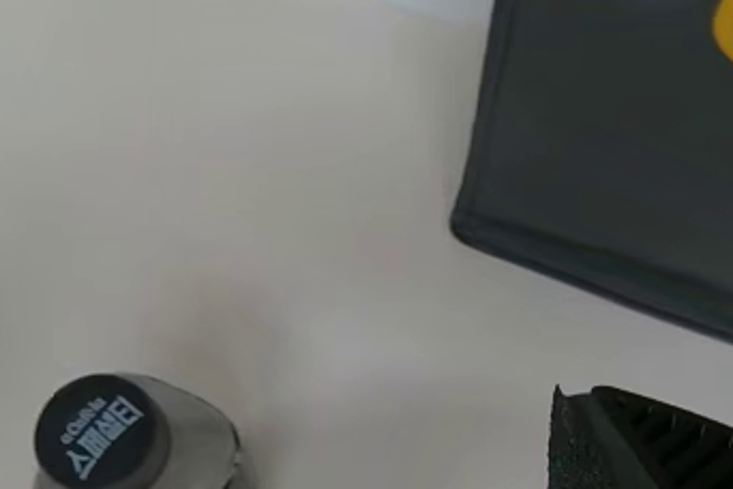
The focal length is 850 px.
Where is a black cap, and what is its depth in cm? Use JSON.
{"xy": [101, 438], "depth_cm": 26.1}
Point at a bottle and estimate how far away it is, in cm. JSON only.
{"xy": [144, 481], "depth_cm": 26.5}
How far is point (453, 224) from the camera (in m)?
0.45
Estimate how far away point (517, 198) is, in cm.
41.1
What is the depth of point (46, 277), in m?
0.46
